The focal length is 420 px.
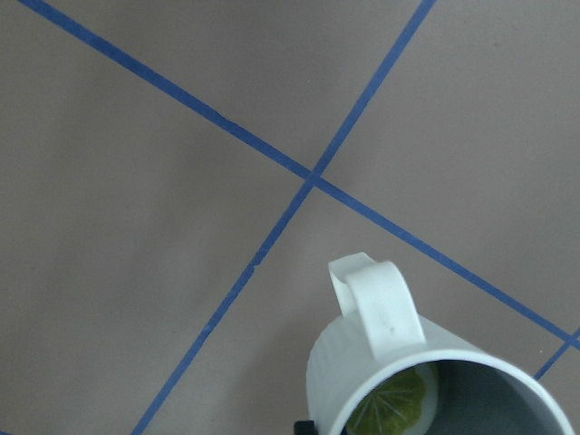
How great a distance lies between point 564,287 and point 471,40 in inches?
11.97

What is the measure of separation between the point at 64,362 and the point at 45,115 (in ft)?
0.787

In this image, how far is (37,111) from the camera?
33.3cm

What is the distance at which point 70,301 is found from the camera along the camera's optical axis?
393 mm

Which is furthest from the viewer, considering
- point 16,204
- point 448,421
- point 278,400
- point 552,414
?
point 278,400

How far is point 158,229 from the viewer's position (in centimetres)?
38.2

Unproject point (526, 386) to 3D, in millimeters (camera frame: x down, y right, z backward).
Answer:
(60, 85, -151)

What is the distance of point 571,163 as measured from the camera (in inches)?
16.73

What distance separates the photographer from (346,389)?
15.5 cm

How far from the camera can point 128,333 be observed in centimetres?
41.4

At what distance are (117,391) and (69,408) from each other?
0.052m

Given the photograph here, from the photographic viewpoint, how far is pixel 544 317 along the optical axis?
49.2 cm

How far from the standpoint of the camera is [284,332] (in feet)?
1.451

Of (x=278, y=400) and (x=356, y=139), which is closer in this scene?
(x=356, y=139)

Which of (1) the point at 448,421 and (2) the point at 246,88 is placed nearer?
(1) the point at 448,421

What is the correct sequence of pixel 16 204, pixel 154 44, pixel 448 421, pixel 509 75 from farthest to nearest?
1. pixel 509 75
2. pixel 16 204
3. pixel 154 44
4. pixel 448 421

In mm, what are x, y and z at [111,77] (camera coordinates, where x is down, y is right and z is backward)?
(-113, -142, -333)

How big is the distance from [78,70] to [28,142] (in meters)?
0.073

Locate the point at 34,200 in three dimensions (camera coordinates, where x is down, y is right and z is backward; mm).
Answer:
(-16, -217, -357)

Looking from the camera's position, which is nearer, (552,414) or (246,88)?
(552,414)

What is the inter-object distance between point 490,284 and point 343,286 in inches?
13.86

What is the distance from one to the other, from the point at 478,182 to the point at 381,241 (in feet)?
0.363

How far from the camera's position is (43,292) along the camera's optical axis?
38.6 cm
